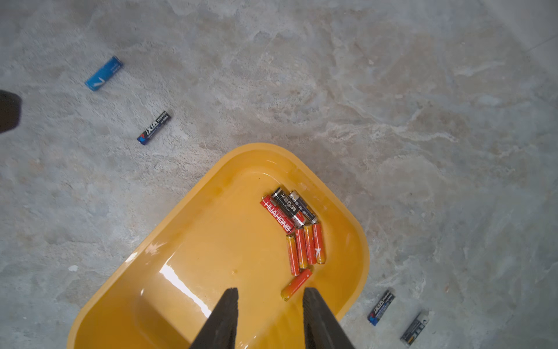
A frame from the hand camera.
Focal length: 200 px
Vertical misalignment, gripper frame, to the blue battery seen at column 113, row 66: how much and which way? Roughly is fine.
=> Around 0.10 meters up, I think.
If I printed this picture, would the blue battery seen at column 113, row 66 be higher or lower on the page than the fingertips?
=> In the picture, the blue battery seen at column 113, row 66 appears higher than the fingertips.
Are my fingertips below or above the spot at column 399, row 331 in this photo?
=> The fingertips appear above the spot at column 399, row 331 in the photo.
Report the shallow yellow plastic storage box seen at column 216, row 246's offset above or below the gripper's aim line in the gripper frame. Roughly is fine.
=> Go 0.08 meters down.
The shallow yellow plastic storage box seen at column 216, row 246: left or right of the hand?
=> That's left.
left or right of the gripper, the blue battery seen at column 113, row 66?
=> Easy: left.
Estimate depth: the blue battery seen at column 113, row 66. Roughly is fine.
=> I'd say 0.22 meters.
